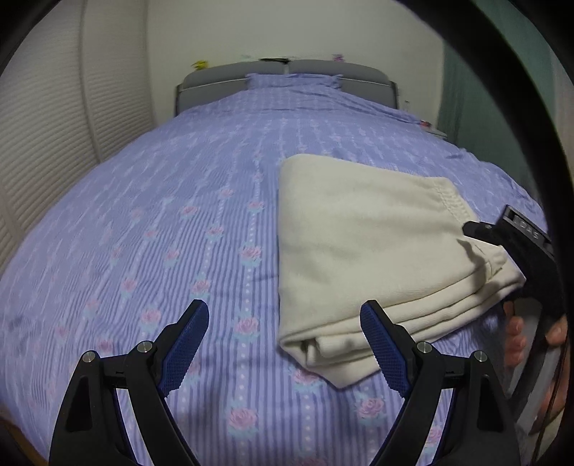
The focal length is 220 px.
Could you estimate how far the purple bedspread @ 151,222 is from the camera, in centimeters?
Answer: 29.1 cm
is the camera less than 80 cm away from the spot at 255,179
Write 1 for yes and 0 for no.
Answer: 1
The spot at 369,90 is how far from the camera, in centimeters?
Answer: 137.4 cm
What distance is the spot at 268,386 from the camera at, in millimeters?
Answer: 140 mm
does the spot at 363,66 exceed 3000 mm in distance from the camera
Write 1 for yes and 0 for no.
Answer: 0
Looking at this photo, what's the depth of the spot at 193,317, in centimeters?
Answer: 9.0 cm
